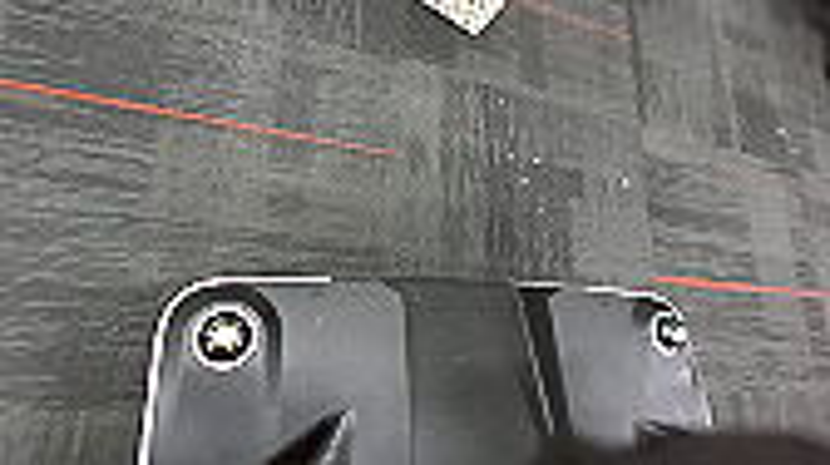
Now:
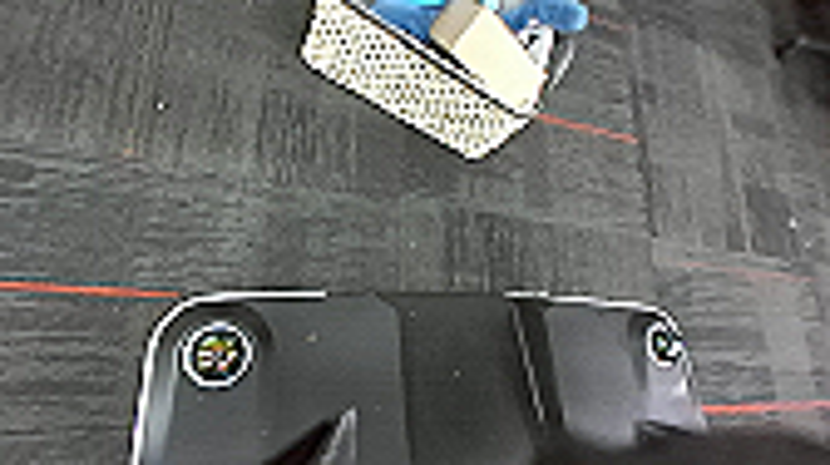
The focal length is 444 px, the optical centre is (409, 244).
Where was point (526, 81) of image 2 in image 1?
out of view
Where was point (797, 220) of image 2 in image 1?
[787, 129]
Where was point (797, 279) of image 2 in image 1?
[784, 180]
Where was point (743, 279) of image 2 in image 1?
[731, 174]
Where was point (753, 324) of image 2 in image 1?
[739, 214]
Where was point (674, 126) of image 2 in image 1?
[667, 28]
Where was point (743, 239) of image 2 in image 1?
[731, 138]
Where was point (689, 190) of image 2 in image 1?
[679, 88]
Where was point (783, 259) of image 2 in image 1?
[769, 161]
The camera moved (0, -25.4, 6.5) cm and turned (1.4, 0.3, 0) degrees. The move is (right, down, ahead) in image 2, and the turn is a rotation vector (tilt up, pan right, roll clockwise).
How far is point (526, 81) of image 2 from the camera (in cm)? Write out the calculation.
In image 1: out of view, so can't triangulate
Depth ≈ 73.3 cm
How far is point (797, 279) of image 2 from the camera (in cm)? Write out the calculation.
In image 1: (784, 180)
Lens distortion: small
Without the rotation = (784, 180) rotated by (-1.4, -0.3, 0) degrees = (779, 191)
Shift in y = 191 - 279 = -88 px
Pixels from centre = 191 - 244 = -53 px
Depth = (focal length * move down - pixels from centre * move ahead) / shift = (444 * (-25.4) - (-53) * 6.5) / (-88) = (-11277.6 - (-344.5)) / (-88) = -10933.1 / (-88) = 124.2 cm
